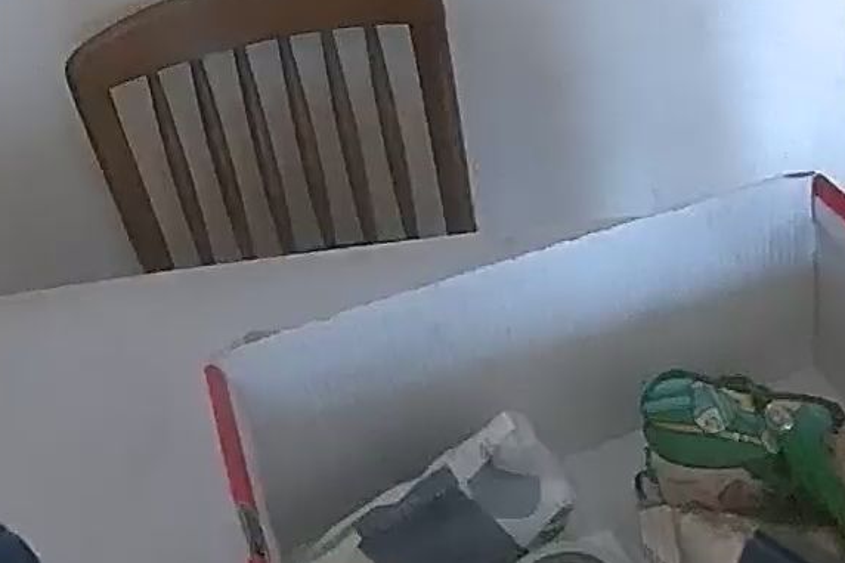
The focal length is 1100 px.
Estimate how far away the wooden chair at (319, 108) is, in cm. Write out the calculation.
Physical span: about 44.1 cm
Opposite edges: (89, 139), (455, 90)
Apparent span = sqrt((455 - 89)^2 + (139 - 90)^2) = 369 px
Depth = focal length * physical span / apparent span = 1100 * 44.1 / 369 = 131.5 cm
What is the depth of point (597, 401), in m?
0.494
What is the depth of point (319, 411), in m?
0.460
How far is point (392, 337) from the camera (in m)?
0.455
